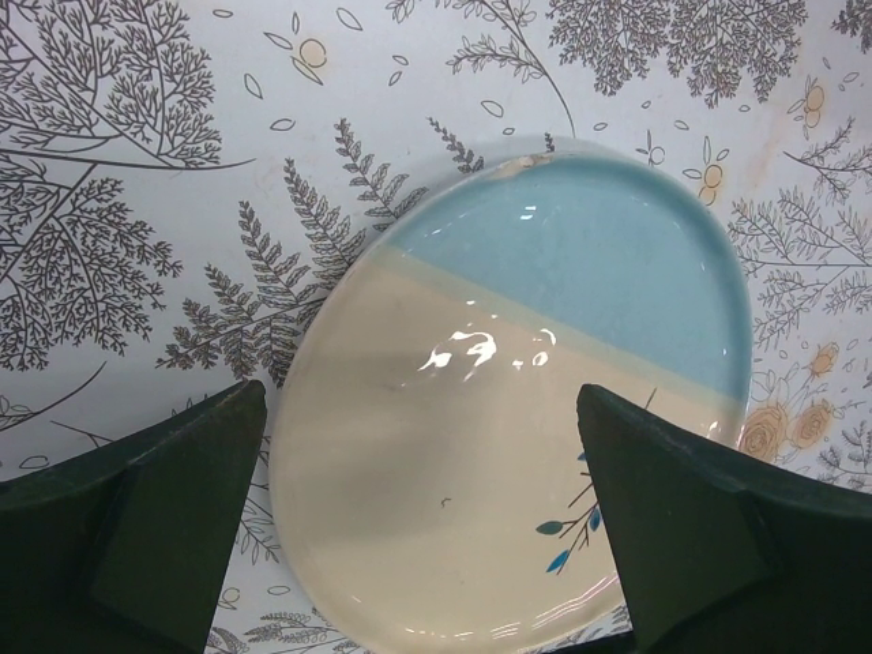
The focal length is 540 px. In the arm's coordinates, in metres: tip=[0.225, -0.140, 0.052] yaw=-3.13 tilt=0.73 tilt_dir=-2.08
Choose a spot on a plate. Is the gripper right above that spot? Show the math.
Plate: at (438, 510)
Where the gripper would land: (383, 364)
Error right in the picture ≈ 0.021 m
Error up in the picture ≈ -0.061 m
Picture right, in the arm's axes = (cos(yaw), sin(yaw)) = (cos(-3.13), sin(-3.13)) = (-1.000, -0.012)
Picture up, in the arm's axes = (-sin(yaw), cos(yaw)) = (0.012, -1.000)
Move = error right * picture right + error up * picture up = 0.021 * (-1.000, -0.012) + (-0.061) * (0.012, -1.000) = (-0.022, 0.061) m
New position = tip + move = (0.225, -0.140) + (-0.022, 0.061) = (0.203, -0.079) m
Distance to move = sqrt((-0.022)^2 + 0.061^2) = 0.065 m
Lined up (within 0.02 m)? 0.065 >= 0.02, so no
